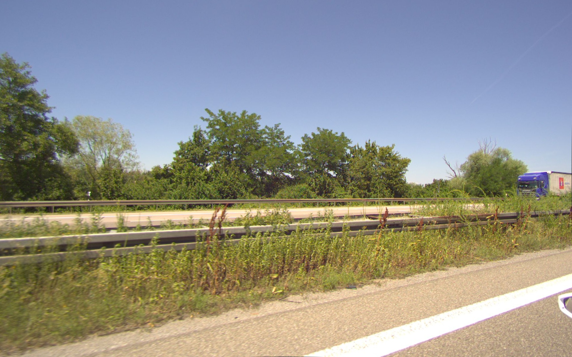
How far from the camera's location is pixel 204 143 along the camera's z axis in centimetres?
3032

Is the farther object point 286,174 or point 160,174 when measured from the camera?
point 286,174

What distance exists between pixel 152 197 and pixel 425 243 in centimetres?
2181

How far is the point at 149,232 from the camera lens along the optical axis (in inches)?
159

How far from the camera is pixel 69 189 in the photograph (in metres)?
20.5

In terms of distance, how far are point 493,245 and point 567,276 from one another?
2.07 m

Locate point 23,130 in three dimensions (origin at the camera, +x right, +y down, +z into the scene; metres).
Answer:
(-16.63, -3.04, 18.41)

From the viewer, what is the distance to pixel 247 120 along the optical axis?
3134 cm

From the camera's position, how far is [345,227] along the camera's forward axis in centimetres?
530

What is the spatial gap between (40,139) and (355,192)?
27700 mm

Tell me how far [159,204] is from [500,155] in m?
61.4

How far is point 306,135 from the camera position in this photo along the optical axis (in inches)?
1514

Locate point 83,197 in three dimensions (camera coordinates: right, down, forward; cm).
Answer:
(-1492, 119, 2141)

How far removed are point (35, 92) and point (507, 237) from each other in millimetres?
27963

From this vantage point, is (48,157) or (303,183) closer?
(48,157)

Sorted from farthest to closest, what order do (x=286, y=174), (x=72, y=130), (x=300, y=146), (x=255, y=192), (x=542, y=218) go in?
(x=300, y=146)
(x=286, y=174)
(x=255, y=192)
(x=72, y=130)
(x=542, y=218)

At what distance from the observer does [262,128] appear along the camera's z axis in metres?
32.6

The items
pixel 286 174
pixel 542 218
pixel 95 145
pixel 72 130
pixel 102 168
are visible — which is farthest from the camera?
pixel 286 174

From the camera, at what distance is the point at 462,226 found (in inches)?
309

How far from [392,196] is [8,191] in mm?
32847

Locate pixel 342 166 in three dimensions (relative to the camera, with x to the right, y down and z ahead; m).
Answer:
(7.11, -1.83, 38.66)

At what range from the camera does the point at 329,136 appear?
36761mm

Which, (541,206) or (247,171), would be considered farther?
(247,171)
